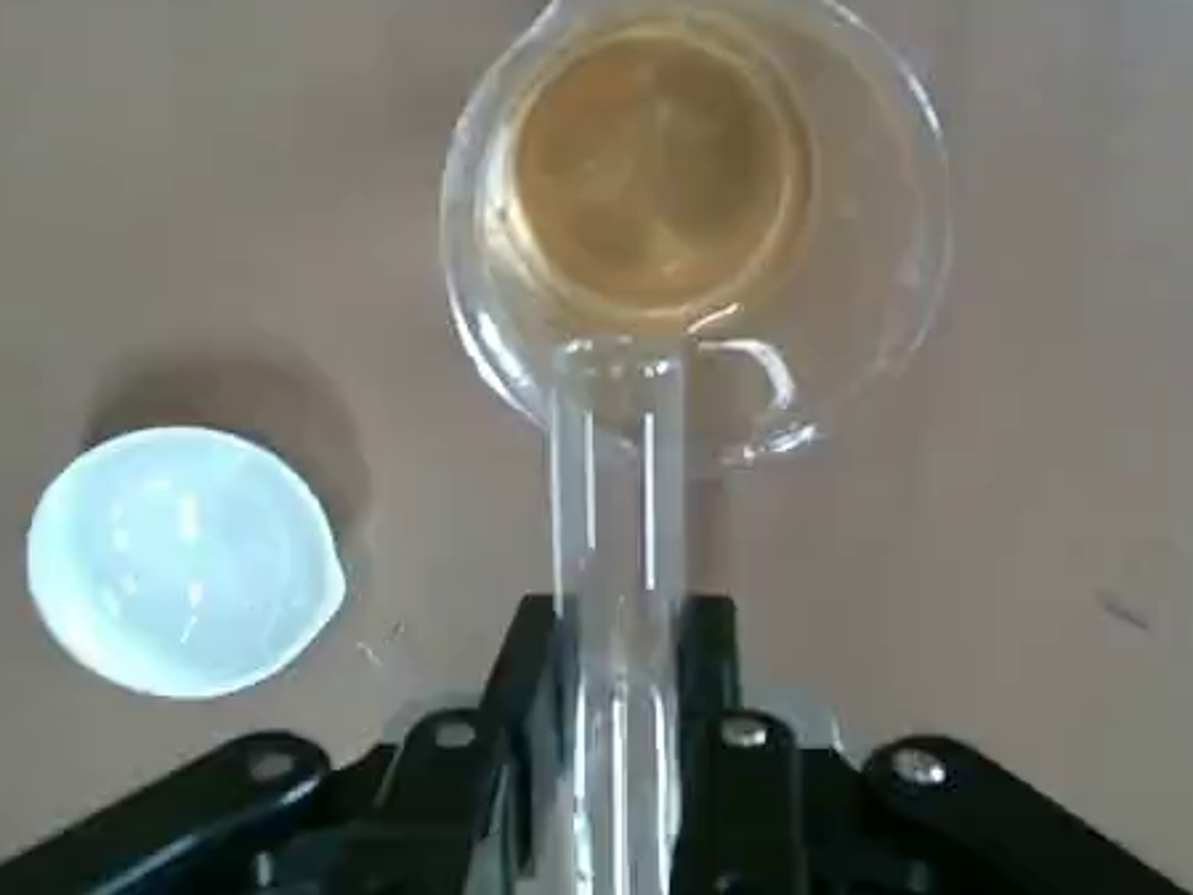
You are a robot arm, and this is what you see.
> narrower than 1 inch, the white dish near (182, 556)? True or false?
false
